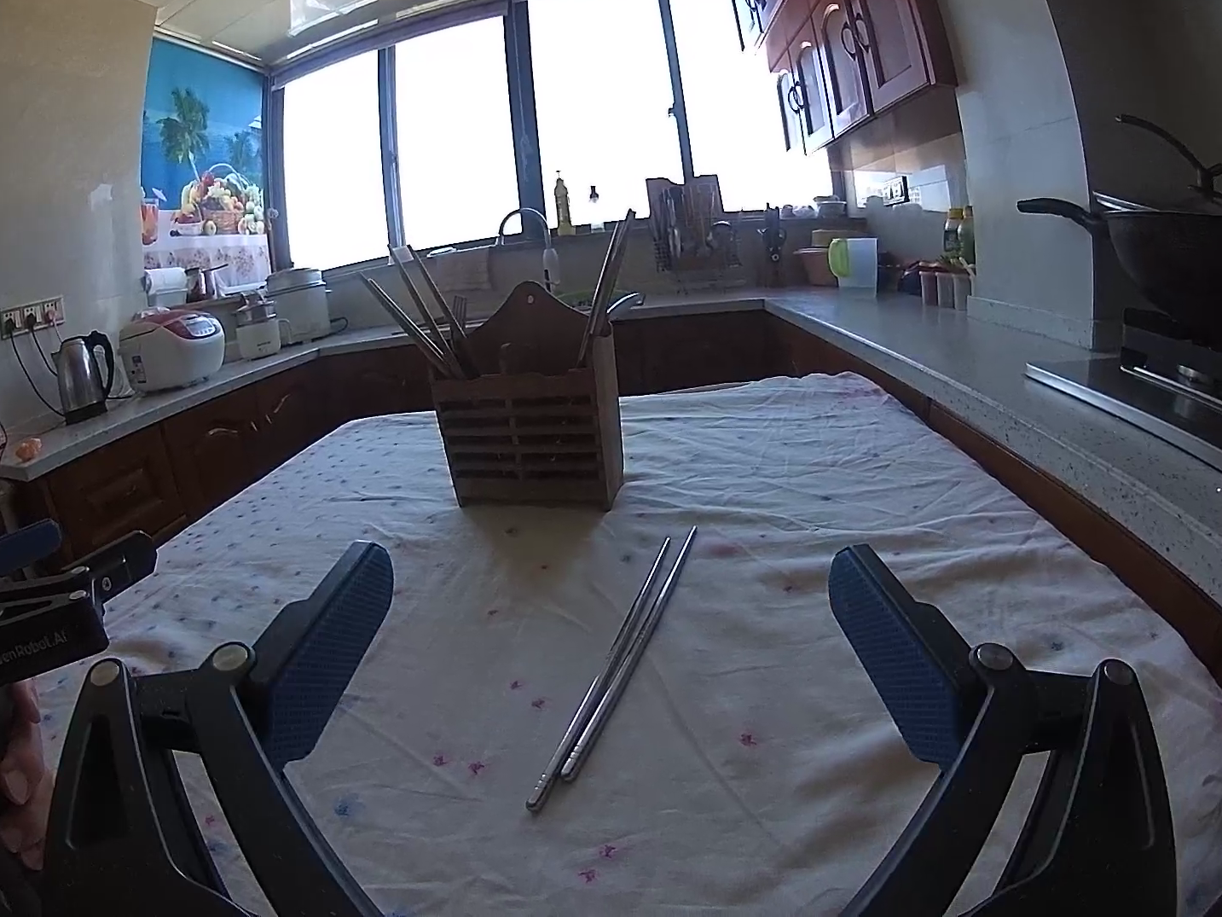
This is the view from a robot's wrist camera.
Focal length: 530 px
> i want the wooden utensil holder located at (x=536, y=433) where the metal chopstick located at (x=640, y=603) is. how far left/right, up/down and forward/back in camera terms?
right 75mm, down 90mm, back 125mm
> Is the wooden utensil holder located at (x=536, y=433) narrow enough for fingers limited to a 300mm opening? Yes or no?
yes
